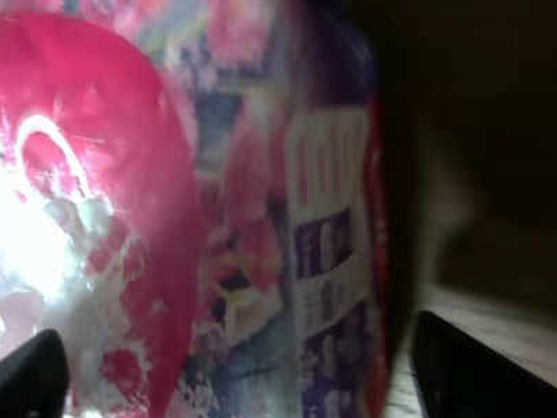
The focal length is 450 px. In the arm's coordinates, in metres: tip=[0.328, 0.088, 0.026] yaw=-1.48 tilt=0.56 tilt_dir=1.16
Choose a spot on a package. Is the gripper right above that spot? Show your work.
Package: at (129, 107)
Where the gripper would land: (225, 361)
Error right in the image ≈ -0.006 m
Error up in the image ≈ 0.052 m
Image right, in the arm's axes = (cos(yaw), sin(yaw)) = (cos(-1.48), sin(-1.48)) = (0.091, -0.996)
Image up, in the arm's axes = (-sin(yaw), cos(yaw)) = (0.996, 0.091)
Move = error right * image right + error up * image up = -0.006 * (0.091, -0.996) + 0.052 * (0.996, 0.091) = (0.051, 0.011) m
Target = tip + move = (0.328, 0.088) + (0.051, 0.011) = (0.379, 0.099) m
Length of the move = sqrt(0.051^2 + 0.011^2) = 0.052 m
Lined up (within 0.02 m)? 0.052 >= 0.02, so no
